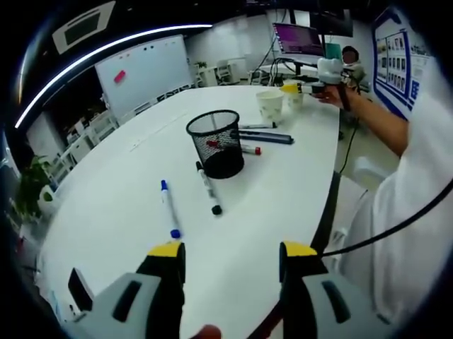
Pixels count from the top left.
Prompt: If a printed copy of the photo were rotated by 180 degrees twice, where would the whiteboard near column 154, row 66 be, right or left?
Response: Left.

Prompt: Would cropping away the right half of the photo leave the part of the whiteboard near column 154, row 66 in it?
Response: Yes.

